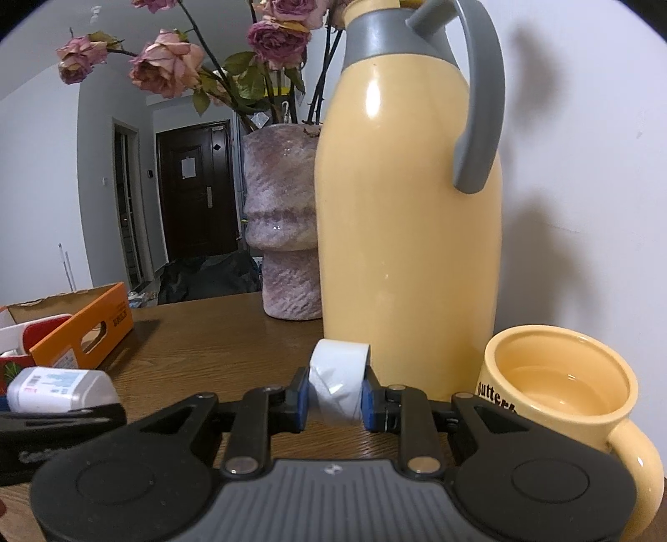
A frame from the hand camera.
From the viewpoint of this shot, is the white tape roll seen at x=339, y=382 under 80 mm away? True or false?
False.

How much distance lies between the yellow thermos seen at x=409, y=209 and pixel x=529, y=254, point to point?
About 232 mm.

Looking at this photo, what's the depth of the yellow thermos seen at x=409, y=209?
162 mm or so.

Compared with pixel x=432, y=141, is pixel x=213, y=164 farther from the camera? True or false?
True.

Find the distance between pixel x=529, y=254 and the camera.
About 304 mm from the camera.

